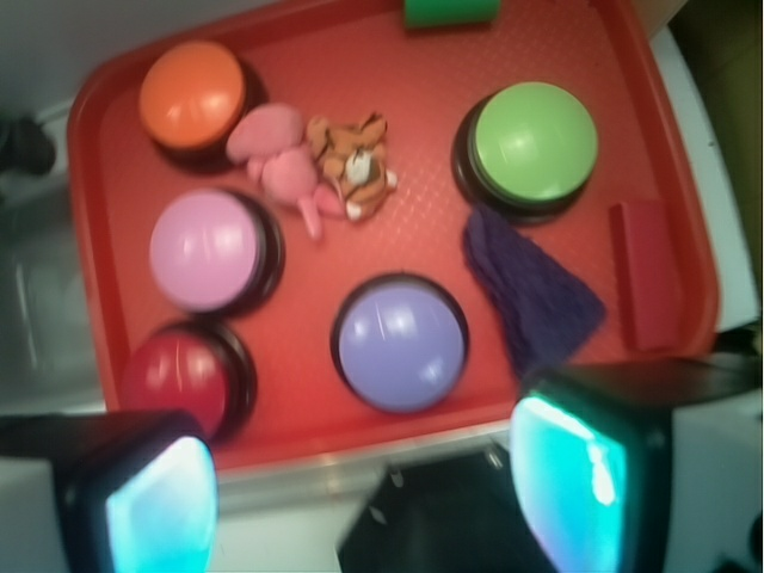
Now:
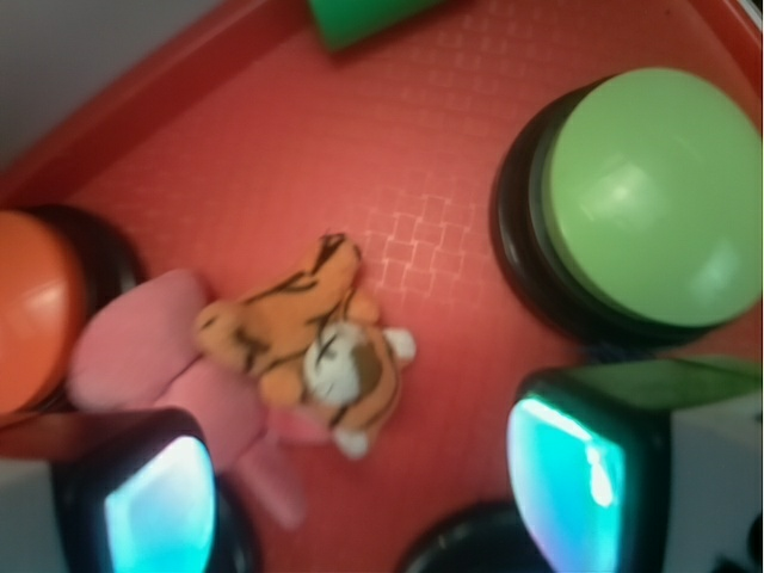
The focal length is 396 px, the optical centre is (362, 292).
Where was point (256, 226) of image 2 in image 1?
[337, 102]
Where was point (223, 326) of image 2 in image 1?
[323, 125]
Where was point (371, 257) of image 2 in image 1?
[391, 135]
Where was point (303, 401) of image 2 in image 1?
[341, 178]
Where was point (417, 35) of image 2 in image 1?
[453, 35]
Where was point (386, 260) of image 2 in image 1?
[397, 139]
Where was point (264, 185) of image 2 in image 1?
[348, 84]
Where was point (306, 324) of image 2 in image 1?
[352, 144]
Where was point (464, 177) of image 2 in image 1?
[450, 114]
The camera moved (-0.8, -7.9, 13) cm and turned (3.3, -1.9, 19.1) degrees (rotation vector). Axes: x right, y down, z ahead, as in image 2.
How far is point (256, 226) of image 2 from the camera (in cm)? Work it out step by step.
Match in image 1: (337, 102)
Lens distortion: small
Without the rotation = (337, 102) rotated by (-3.3, 1.9, -19.1) degrees = (295, 145)
Parallax in y = 145 - 226 = -81 px
Pixels from centre = 145 - 292 = -147 px
Depth = (focal length * move down - pixels from centre * move ahead) / parallax = (396 * (-7.9) - (-147) * 13) / (-81) = (-3128.4 - (-1911)) / (-81) = -1217.4 / (-81) = 15.0 cm
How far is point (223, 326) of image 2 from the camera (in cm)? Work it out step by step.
Match in image 1: (323, 125)
Lens distortion: small
Without the rotation = (323, 125) rotated by (-3.3, 1.9, -19.1) degrees = (289, 171)
Parallax in y = 171 - 326 = -155 px
Pixels from centre = 171 - 292 = -121 px
Depth = (focal length * move down - pixels from centre * move ahead) / parallax = (396 * (-7.9) - (-121) * 13) / (-155) = (-3128.4 - (-1573)) / (-155) = -1555.4 / (-155) = 10.0 cm
